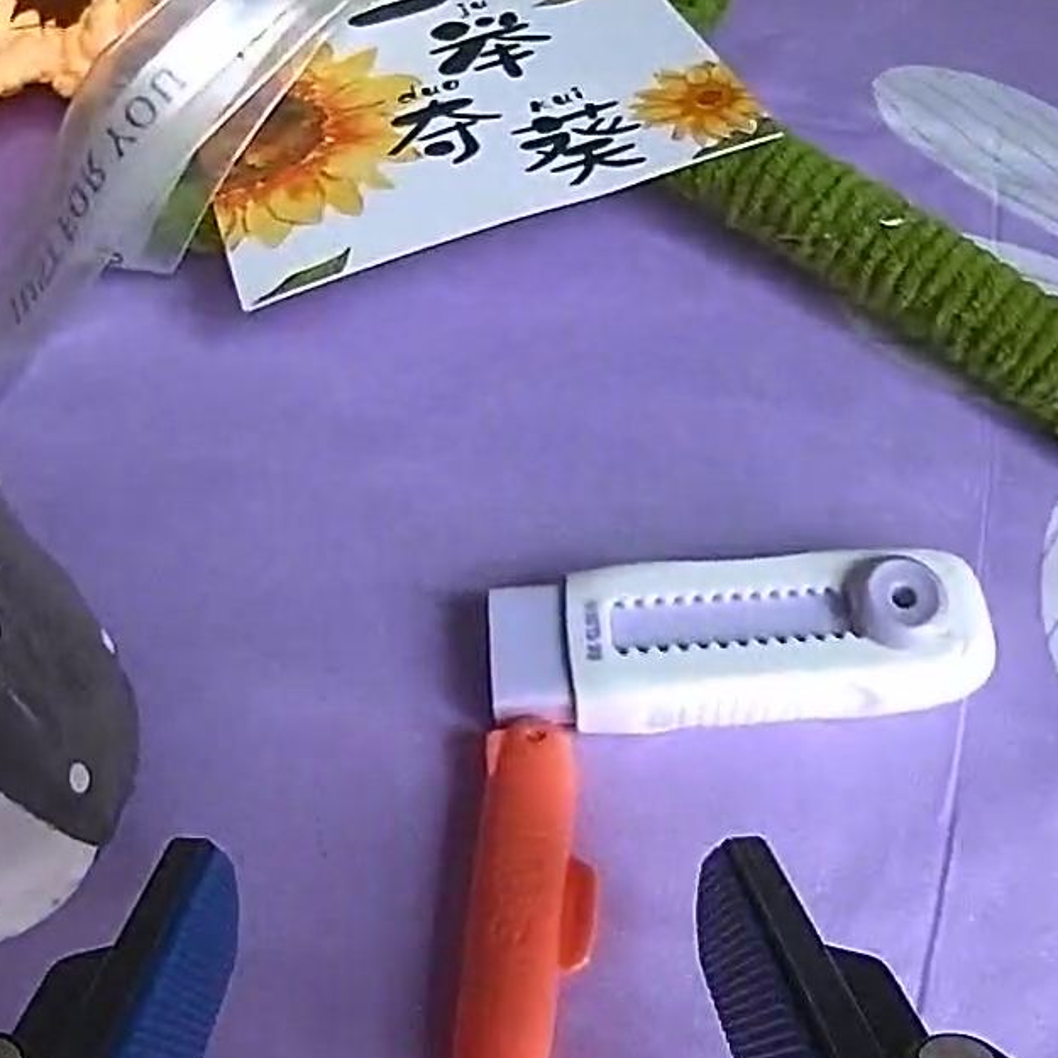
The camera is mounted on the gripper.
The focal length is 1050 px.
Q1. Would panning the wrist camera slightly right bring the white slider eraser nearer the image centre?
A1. Yes.

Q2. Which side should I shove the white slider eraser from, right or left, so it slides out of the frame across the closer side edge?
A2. Left.

